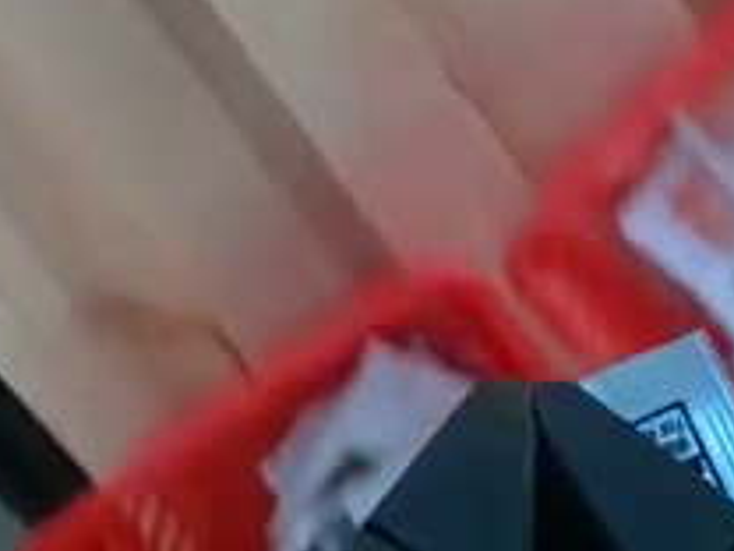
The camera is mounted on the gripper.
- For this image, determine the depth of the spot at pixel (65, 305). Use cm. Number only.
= 28.4
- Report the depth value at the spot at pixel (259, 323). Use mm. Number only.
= 288
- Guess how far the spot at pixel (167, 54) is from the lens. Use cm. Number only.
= 26.3
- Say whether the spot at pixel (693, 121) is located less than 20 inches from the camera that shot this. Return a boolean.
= true
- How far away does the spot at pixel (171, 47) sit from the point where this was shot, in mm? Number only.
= 262
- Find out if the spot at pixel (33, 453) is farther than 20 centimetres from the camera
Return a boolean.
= true
